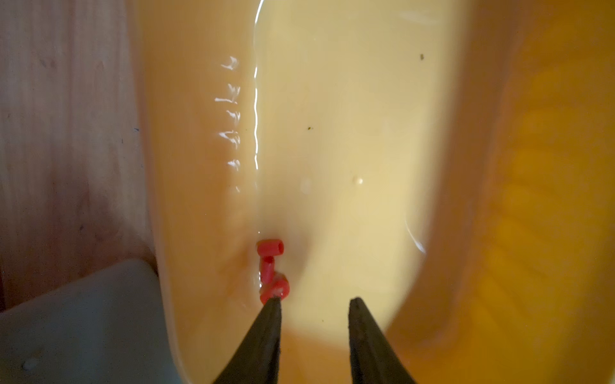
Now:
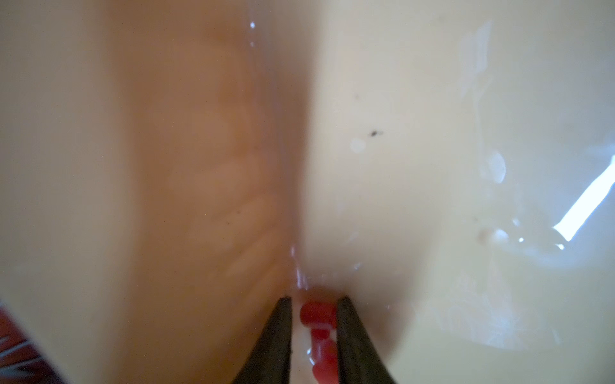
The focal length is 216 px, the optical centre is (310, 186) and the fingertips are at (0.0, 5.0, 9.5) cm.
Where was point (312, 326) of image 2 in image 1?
[263, 254]
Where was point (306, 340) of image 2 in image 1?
[258, 266]
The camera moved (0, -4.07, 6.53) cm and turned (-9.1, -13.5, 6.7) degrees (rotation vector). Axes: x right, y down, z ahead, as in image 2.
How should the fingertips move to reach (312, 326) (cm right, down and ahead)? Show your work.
Match in image 1: (263, 254)
Lens distortion: small
Without the rotation = (263, 254) rotated by (9.1, 13.5, -6.7) degrees = (321, 219)
Disparity in y = 219 - 326 = -107 px
Pixels from centre = 219 - 186 = 33 px
Depth = (focal length · move down - pixels from centre · move ahead) / disparity = (216 · (-4.07) - 33 · 6.53) / (-107) = (-879.12 - 215.49) / (-107) = -1094.61 / (-107) = 10.2 cm
Right of the camera ≈ 0.1 cm
Down from the camera ≈ 6.2 cm
From the fingertips = (right, down, depth) - fingertips = (0.1, 6.2, 10.2) - (0.0, 5.0, 9.5) = (0.1, 1.2, 0.7) cm
Would the fingertips close on that exact spot? maybe
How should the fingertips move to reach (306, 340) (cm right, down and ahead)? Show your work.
Match in image 1: (258, 266)
Lens distortion: small
Without the rotation = (258, 266) rotated by (9.1, 13.5, -6.7) degrees = (318, 230)
Disparity in y = 230 - 340 = -110 px
Pixels from centre = 230 - 186 = 44 px
Depth = (focal length · move down - pixels from centre · move ahead) / disparity = (216 · (-4.07) - 44 · 6.53) / (-110) = (-879.12 - 287.32) / (-110) = -1166.44 / (-110) = 10.6 cm
Right of the camera ≈ -0.2 cm
Down from the camera ≈ 7.1 cm
From the fingertips = (right, down, depth) - fingertips = (-0.2, 7.1, 10.6) - (0.0, 5.0, 9.5) = (-0.2, 2.1, 1.1) cm
Would the fingertips close on that exact spot? no
